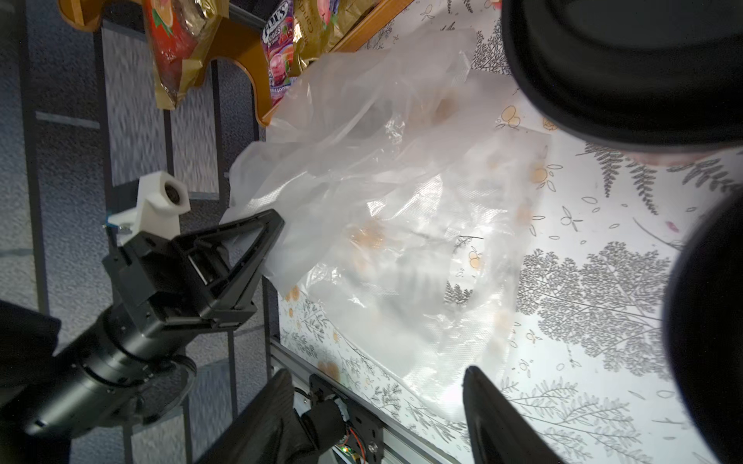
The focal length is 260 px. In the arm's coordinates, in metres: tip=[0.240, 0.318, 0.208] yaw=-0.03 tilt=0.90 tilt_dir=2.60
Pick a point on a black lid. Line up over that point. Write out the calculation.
Black lid: at (630, 70)
Where the gripper would land: (542, 286)
Offset right in the image ≈ 0.061 m
Offset up in the image ≈ 0.087 m
Image right, in the arm's axes = (cos(yaw), sin(yaw)) = (cos(-0.03), sin(-0.03)) = (1.000, -0.030)
Image up, in the arm's axes = (-sin(yaw), cos(yaw)) = (0.030, 1.000)
Move = offset right * image right + offset up * image up = 0.061 * (1.000, -0.030) + 0.087 * (0.030, 1.000) = (0.064, 0.085) m
Target = tip + move = (0.240, 0.318) + (0.064, 0.085) = (0.304, 0.403) m
Distance to move = sqrt(0.064^2 + 0.085^2) = 0.106 m
Lined up before the move (within 0.02 m)? 0.106 >= 0.02, so no
